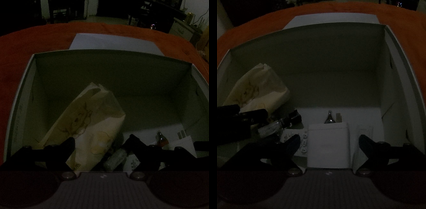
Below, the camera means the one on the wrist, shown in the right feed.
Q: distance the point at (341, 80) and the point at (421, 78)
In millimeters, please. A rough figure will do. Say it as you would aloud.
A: two hundred thirty-seven millimetres
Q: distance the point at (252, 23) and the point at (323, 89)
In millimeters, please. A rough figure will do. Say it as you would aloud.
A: eight hundred sixty-five millimetres
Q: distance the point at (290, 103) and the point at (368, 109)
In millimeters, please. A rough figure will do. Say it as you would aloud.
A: one hundred seventy millimetres
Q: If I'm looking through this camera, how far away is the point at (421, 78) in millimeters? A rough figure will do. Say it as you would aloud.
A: two hundred thirty-eight millimetres
